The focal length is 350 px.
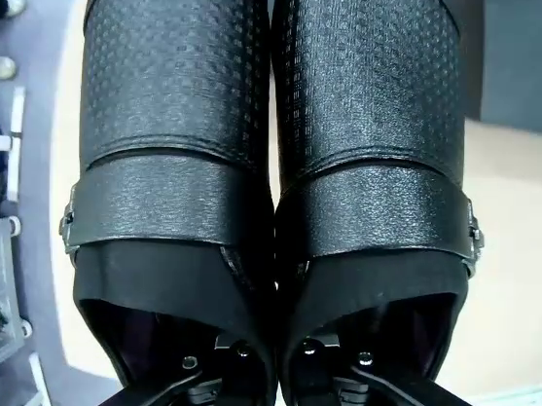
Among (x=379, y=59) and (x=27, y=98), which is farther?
(x=27, y=98)

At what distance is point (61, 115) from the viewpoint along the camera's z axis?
383mm

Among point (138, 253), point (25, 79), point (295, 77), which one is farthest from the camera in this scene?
point (25, 79)

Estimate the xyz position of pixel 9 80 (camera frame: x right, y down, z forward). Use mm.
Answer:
(-1220, -577, 1251)

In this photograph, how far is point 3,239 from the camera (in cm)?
116.4

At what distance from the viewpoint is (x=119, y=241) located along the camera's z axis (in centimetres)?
9.1

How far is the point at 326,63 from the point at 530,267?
1.458ft

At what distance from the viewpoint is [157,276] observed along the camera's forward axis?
0.088 m

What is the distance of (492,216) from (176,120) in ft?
1.341

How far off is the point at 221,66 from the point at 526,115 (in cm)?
35.0

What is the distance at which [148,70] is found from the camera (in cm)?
10.2

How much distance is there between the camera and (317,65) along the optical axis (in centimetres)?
11.0

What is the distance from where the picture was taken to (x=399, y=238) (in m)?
0.096

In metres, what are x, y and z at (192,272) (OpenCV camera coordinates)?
(-0.021, 0.018, 0.091)

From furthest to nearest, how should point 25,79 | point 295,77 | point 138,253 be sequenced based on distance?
point 25,79 → point 295,77 → point 138,253

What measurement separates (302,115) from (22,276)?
171.6 cm

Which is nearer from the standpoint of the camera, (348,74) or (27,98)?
(348,74)

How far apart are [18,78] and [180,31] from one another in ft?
5.536

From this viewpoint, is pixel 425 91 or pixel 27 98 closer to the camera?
pixel 425 91

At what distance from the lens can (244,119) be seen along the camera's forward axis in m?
0.111

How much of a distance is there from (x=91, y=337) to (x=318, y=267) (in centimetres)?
42.7

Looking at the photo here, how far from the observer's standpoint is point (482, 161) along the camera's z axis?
371 millimetres

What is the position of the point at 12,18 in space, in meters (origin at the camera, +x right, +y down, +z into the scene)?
(-1.279, -0.918, 1.225)
